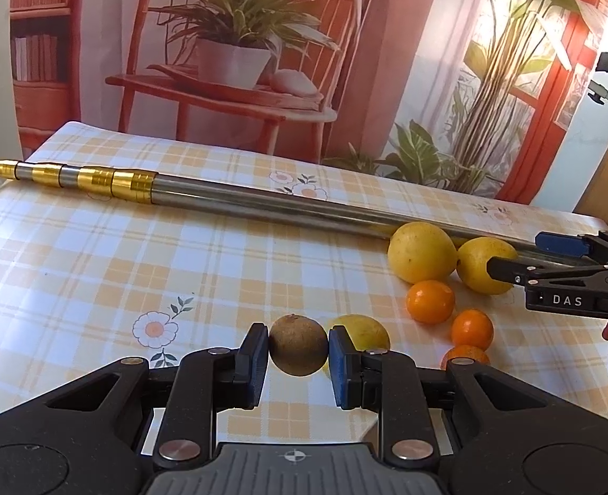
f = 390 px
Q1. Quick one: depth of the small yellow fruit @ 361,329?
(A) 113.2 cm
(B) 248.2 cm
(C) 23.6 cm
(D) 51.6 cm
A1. C

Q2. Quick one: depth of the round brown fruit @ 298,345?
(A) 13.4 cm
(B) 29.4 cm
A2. A

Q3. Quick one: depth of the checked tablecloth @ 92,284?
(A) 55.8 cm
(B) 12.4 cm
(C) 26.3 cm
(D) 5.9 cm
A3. C

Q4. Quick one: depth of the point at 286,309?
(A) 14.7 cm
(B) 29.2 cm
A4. B

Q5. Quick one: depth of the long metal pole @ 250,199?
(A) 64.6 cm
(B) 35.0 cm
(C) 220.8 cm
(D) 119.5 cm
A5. B

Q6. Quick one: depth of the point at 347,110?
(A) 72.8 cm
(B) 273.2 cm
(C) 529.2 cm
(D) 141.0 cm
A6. A

